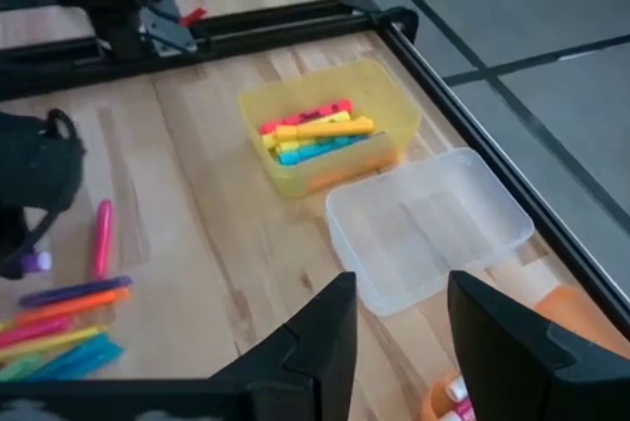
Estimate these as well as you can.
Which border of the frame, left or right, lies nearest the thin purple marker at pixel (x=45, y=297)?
left
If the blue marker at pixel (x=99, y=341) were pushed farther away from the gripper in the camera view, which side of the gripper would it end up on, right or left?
left
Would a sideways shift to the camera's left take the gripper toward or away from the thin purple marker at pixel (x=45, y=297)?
toward
